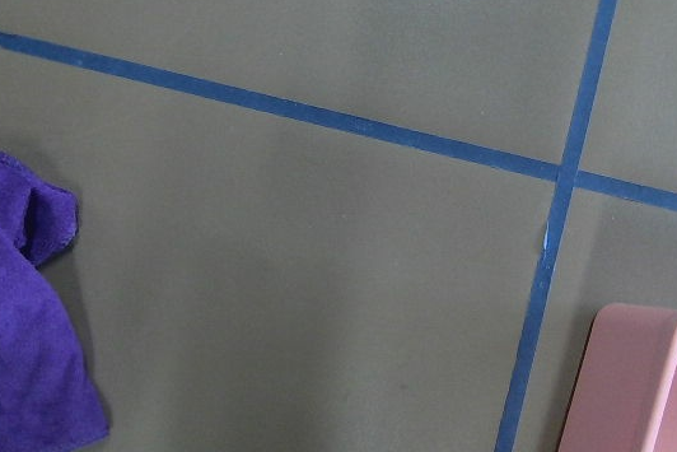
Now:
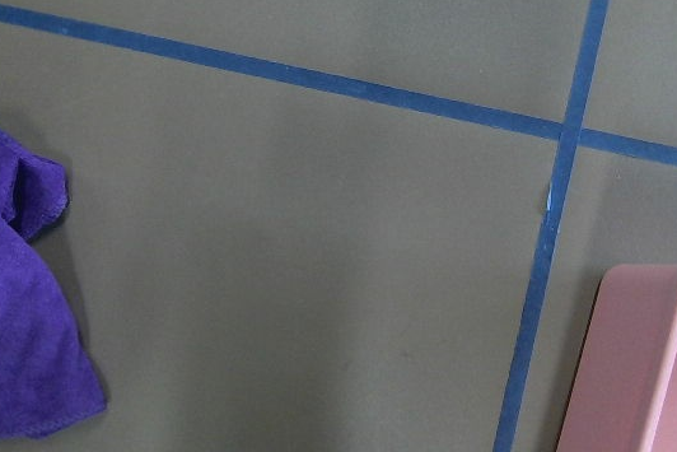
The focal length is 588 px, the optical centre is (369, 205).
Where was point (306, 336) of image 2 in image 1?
[307, 367]
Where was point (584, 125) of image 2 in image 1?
[581, 167]
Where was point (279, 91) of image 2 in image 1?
[287, 126]
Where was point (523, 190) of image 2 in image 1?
[521, 228]
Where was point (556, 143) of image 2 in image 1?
[553, 184]
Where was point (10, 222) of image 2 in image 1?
[21, 249]
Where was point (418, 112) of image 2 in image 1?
[420, 151]
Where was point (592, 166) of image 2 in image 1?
[587, 207]
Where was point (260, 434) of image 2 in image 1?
out of view
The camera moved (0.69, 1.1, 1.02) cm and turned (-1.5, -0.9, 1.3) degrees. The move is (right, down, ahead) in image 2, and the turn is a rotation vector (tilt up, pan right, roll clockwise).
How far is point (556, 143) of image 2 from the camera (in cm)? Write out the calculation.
In image 1: (553, 184)
Lens distortion: small
Without the rotation = (553, 184) rotated by (1.5, 0.9, -1.3) degrees = (563, 164)
Parallax in y = 164 - 143 = 21 px
Pixels from centre = 164 - 205 = -41 px
Depth = (focal length · move down - pixels from centre · move ahead) / parallax = (588 · 1.1 - (-41) · 1.02) / 21 = (646.8 - (-41.82)) / 21 = 688.62 / 21 = 32.8 cm
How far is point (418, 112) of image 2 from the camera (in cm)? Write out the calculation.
In image 1: (420, 151)
Lens distortion: small
Without the rotation = (420, 151) rotated by (1.5, 0.9, -1.3) degrees = (428, 134)
Parallax in y = 134 - 112 = 22 px
Pixels from centre = 134 - 205 = -71 px
Depth = (focal length · move down - pixels from centre · move ahead) / parallax = (588 · 1.1 - (-71) · 1.02) / 22 = (646.8 - (-72.42)) / 22 = 719.22 / 22 = 32.7 cm
